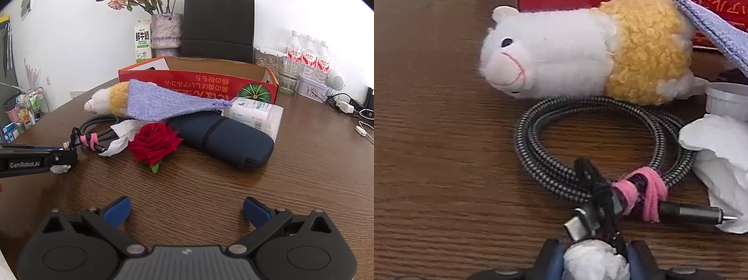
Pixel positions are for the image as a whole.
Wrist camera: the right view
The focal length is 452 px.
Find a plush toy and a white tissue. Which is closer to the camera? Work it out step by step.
Plush toy: pixel (588, 51), depth ≈ 22.8 cm
White tissue: pixel (727, 165), depth ≈ 20.2 cm
Depths: 20.2 < 22.8
Closer: white tissue
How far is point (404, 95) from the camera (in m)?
0.263
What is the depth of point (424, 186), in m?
0.203
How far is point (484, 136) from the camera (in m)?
0.239
